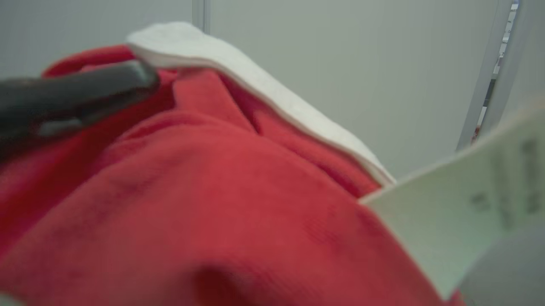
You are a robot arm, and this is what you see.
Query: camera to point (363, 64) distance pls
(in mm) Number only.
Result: 662
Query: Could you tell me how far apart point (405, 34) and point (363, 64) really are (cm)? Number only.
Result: 13.5
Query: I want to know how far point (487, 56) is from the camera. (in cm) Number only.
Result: 53.3
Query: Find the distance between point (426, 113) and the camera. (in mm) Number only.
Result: 619
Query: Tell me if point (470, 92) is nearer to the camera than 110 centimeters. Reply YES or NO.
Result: YES.
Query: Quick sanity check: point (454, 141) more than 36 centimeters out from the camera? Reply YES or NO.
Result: YES.
